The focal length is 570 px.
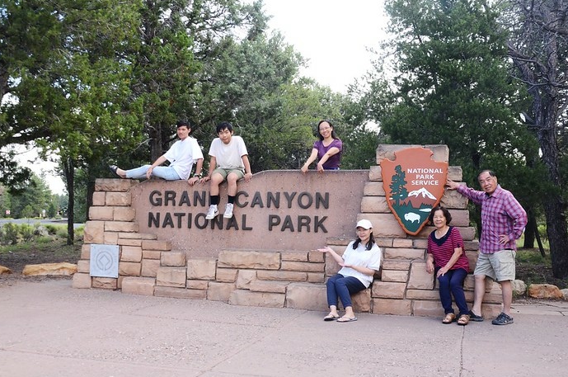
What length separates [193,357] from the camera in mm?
4995

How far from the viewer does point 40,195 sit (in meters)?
74.1

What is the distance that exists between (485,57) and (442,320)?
8.18 metres

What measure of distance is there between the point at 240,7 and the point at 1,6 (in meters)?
9.39

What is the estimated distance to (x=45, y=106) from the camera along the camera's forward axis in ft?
38.4

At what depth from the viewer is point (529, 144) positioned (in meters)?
12.3

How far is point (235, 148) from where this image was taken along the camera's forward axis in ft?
27.5

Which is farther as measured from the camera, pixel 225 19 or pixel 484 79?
pixel 225 19

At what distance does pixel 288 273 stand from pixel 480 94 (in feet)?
24.4

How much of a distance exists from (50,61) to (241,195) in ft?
18.9

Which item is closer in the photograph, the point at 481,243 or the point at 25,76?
the point at 481,243

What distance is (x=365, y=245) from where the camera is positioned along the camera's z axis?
697cm

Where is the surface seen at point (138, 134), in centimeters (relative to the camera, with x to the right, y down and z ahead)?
(-391, -146, 1521)

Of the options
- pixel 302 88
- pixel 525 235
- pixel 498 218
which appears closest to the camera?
pixel 498 218

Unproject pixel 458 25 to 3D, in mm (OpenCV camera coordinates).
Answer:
(4015, -3749, 12959)

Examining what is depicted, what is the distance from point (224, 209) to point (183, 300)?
1.50m

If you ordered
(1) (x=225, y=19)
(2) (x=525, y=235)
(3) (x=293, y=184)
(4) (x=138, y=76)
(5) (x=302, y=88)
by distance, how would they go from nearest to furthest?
(3) (x=293, y=184) < (4) (x=138, y=76) < (1) (x=225, y=19) < (2) (x=525, y=235) < (5) (x=302, y=88)

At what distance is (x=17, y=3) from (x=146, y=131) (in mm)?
8263

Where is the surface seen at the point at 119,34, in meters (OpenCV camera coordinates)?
(-3.68, -3.44, 12.69)

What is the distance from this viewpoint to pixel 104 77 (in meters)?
12.7

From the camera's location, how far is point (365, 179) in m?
8.00

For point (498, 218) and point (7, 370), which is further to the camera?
point (498, 218)

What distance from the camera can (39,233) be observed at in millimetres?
27111
